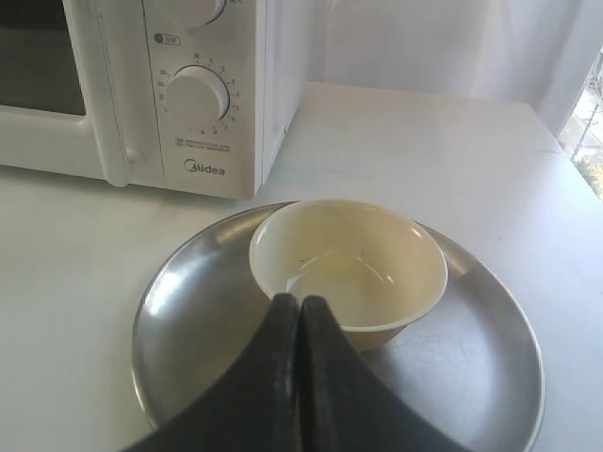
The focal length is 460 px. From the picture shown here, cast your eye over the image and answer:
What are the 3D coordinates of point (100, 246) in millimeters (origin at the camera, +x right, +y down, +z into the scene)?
(-166, 32, 388)

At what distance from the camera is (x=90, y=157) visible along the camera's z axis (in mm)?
424

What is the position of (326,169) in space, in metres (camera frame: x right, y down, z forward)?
(0.030, -0.043, 0.524)

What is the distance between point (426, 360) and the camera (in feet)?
1.010

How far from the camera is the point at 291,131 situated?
597 mm

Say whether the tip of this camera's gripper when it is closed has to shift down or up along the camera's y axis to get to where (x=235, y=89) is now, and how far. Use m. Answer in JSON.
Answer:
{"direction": "up", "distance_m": 0.122}

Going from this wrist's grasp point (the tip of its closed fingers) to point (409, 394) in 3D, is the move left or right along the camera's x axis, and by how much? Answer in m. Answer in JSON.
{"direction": "right", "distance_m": 0.068}

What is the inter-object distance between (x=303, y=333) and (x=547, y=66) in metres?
0.803

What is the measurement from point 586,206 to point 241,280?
1.233 ft

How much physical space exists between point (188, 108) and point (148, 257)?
4.93 inches

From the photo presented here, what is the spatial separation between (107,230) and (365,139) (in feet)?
1.078

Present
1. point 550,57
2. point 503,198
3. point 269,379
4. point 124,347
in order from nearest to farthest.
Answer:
1. point 269,379
2. point 124,347
3. point 503,198
4. point 550,57

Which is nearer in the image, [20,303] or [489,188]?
[20,303]

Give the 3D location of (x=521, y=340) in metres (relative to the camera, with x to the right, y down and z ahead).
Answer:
(0.149, 0.090, 0.316)

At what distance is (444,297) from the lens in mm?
356

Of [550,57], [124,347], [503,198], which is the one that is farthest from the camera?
[550,57]

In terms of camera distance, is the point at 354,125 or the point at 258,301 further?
the point at 354,125

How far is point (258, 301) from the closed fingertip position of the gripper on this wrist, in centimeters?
22.8

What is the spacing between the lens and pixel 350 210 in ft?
1.184

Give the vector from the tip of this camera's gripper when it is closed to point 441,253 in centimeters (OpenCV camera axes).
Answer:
(9.6, -0.1, 19.4)

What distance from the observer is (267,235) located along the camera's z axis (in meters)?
0.334

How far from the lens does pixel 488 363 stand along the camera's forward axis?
307mm

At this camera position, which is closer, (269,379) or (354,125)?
(269,379)

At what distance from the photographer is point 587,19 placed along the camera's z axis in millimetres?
702

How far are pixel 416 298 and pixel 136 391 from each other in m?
0.185

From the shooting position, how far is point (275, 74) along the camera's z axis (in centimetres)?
42.6

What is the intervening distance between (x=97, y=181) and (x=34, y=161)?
0.057 m
